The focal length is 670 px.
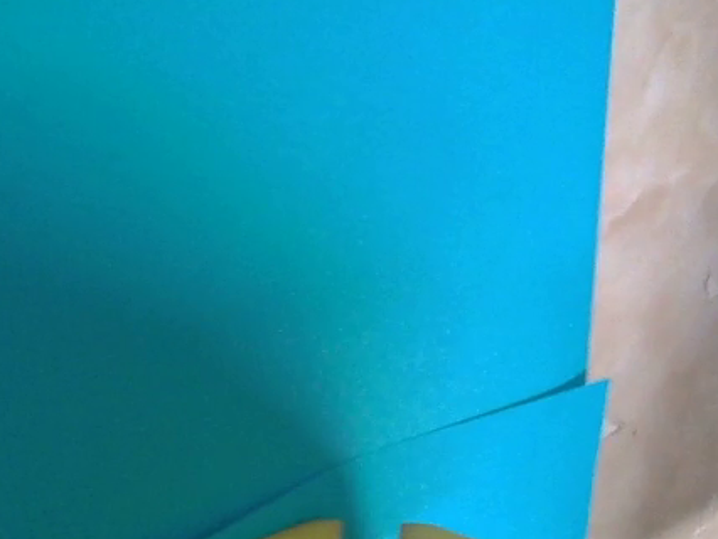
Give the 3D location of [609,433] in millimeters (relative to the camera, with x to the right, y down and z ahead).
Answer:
(55, 36, 142)

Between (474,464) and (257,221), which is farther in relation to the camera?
(474,464)

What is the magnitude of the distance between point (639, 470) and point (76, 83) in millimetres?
147

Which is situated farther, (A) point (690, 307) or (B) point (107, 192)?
(A) point (690, 307)

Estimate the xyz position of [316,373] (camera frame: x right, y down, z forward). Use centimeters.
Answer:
(-0.6, 1.4, 8.6)

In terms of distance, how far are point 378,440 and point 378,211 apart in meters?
0.033

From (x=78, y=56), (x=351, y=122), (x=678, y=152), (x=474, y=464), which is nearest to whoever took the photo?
(x=78, y=56)

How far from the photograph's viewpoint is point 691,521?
0.604 feet

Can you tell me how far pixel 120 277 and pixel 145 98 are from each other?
1.8 centimetres

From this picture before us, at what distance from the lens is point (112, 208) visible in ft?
0.216

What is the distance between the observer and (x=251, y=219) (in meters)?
0.076

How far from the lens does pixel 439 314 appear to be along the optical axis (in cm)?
10.0

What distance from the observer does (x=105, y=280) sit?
67mm

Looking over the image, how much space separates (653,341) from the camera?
0.484ft

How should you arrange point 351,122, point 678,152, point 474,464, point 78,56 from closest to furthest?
1. point 78,56
2. point 351,122
3. point 474,464
4. point 678,152

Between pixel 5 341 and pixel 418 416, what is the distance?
6.0 centimetres

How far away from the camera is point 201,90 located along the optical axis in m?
0.070

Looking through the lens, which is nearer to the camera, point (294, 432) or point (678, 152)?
point (294, 432)

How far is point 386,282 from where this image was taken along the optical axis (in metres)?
0.092

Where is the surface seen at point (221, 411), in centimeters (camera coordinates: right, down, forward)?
(-1.6, 1.7, 7.8)

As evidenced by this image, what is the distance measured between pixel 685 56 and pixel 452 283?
0.077 meters

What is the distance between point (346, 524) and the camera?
94 mm

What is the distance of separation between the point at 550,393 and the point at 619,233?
36mm
